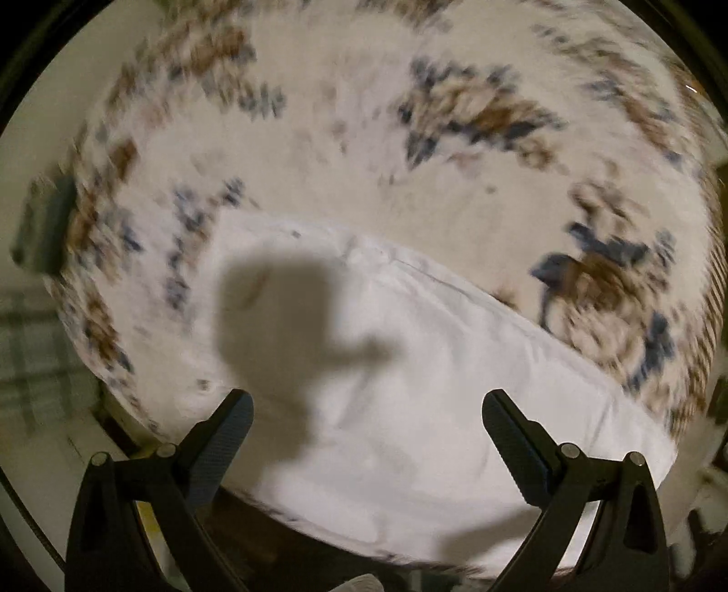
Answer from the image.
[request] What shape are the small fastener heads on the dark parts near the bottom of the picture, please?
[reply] Round
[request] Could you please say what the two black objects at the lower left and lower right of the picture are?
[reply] They are the two fingers of the gripper.
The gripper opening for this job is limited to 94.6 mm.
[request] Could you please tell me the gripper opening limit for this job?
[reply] 94.6 mm
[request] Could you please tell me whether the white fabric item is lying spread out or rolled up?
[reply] Lying spread out
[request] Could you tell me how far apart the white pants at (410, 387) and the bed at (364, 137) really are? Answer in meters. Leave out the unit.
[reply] 0.232
